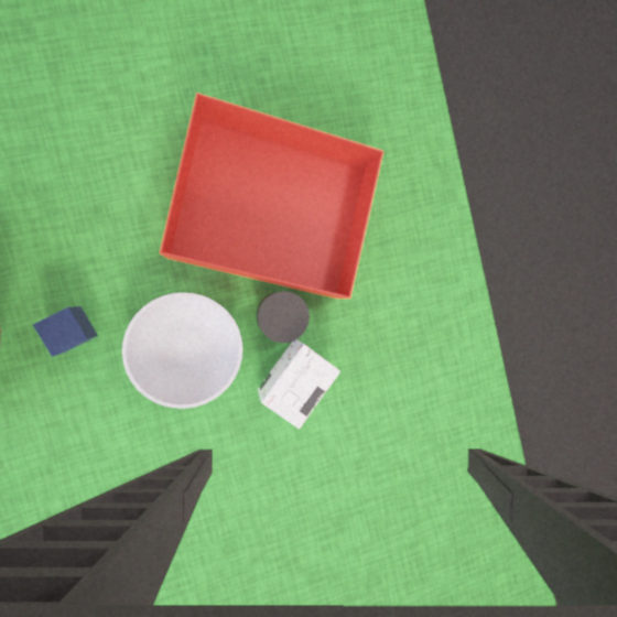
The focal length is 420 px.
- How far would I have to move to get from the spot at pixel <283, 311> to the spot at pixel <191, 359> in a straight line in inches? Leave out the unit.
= 4.2
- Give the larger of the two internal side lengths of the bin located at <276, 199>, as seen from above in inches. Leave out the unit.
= 6.8
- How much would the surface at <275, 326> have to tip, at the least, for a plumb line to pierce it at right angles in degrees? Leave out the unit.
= 0
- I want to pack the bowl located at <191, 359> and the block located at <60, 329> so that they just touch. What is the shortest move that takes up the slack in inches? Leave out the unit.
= 1.2
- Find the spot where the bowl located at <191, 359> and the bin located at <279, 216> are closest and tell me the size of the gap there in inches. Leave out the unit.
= 1.1
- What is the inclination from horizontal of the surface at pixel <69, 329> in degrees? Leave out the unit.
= 0
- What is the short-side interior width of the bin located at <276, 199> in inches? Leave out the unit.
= 5.5
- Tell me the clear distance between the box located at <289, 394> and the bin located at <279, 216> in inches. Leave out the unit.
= 2.0
